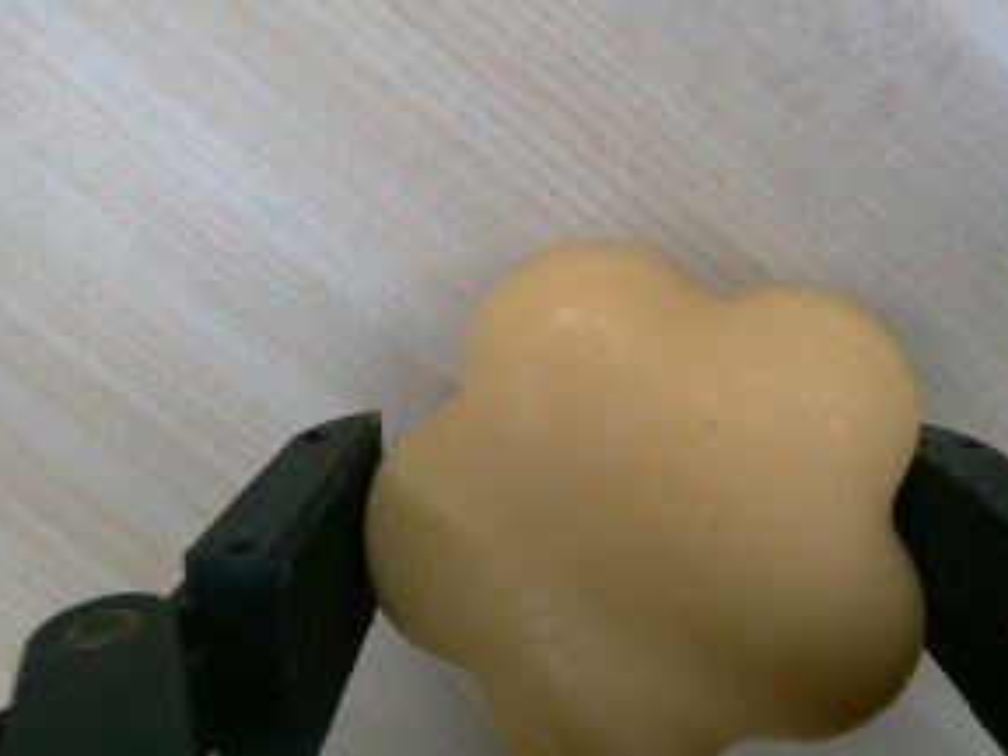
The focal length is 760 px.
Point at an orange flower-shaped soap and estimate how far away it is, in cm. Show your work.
Position in the image: (638, 554)
Edges: (369, 526), (890, 526)
Span in the image = 890 - 369 = 521 px
True span ~ 5.2 cm
Distance = focal length * true span / span in the image = 760 * 5.2 / 521 = 7.6 cm
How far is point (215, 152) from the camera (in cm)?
10.9
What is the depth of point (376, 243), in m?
0.110
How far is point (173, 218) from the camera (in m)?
0.112
